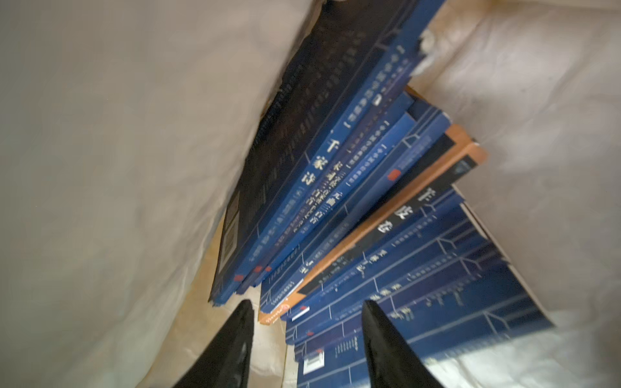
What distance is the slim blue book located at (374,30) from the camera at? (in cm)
10.9 centimetres
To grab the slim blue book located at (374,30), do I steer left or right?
right
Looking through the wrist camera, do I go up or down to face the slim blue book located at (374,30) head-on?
up
